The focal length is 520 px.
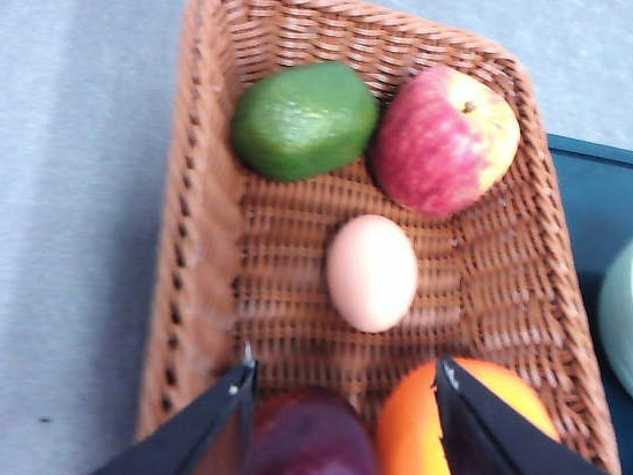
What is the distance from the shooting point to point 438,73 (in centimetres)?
26.6

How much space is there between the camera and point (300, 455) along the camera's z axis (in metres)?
0.178

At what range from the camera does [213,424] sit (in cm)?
9.5

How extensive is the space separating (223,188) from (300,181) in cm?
5.7

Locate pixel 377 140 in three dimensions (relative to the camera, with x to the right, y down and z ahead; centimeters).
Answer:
(3.3, -5.2, 28.1)

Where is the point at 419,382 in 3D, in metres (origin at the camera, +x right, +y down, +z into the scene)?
(0.044, 0.062, 0.220)

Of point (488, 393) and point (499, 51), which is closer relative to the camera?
point (488, 393)

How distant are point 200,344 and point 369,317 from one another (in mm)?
79

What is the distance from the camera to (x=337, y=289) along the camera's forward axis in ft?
0.820

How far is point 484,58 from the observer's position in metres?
0.308

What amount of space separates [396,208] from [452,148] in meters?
0.064

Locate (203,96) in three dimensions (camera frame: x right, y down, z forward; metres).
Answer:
(-0.049, -0.061, 0.232)

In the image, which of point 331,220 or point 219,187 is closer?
point 219,187

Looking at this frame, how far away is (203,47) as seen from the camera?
24.2cm

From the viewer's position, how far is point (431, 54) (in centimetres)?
30.4

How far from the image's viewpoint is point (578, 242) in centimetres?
35.1

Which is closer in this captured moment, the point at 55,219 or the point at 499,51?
the point at 55,219

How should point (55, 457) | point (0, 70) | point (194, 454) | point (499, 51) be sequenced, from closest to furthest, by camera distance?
point (194, 454), point (55, 457), point (0, 70), point (499, 51)

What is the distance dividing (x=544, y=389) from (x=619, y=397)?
0.105 meters

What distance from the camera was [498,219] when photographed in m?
0.291

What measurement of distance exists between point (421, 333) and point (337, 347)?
50 millimetres

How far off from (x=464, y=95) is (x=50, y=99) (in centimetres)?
21.2

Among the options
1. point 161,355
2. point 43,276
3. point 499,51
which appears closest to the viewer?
point 161,355
